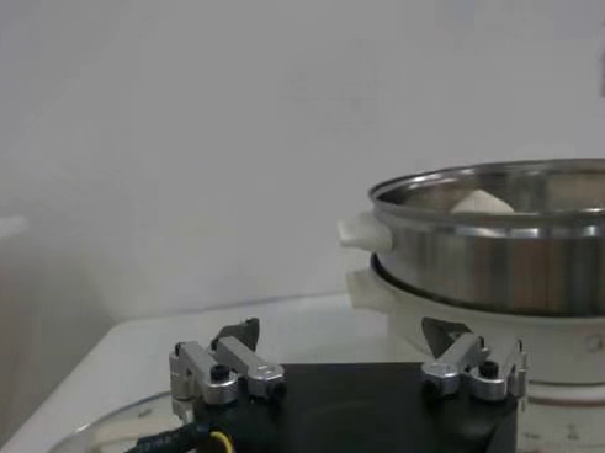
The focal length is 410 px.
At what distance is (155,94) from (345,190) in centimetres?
33.6

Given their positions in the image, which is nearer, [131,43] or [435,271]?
[435,271]

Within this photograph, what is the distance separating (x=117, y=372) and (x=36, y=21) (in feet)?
1.707

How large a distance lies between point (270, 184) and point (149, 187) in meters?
0.196

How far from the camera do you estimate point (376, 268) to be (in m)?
0.389

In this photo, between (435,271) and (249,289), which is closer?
(435,271)

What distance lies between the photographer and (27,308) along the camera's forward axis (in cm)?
71.4

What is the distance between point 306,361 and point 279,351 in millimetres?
49

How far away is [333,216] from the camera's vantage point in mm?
691

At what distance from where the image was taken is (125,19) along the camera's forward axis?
61.1 cm

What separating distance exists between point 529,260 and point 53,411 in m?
0.536

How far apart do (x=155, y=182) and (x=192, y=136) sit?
0.098 meters

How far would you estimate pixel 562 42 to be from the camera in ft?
2.083

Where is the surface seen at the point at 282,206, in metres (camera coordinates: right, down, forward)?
(-0.032, -0.034, 0.684)

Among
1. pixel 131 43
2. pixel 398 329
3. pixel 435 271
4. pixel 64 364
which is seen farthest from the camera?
pixel 64 364

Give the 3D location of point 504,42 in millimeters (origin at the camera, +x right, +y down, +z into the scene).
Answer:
(324, -294, 632)

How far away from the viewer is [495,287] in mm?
274

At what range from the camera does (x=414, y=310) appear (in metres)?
0.335

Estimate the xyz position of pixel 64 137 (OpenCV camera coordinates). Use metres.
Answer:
(-0.373, -0.140, 0.649)

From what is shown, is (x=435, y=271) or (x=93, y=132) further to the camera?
(x=93, y=132)

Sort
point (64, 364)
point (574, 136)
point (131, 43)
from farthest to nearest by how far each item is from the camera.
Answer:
point (64, 364)
point (574, 136)
point (131, 43)

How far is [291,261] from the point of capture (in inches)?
27.83

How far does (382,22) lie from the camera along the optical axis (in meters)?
0.619
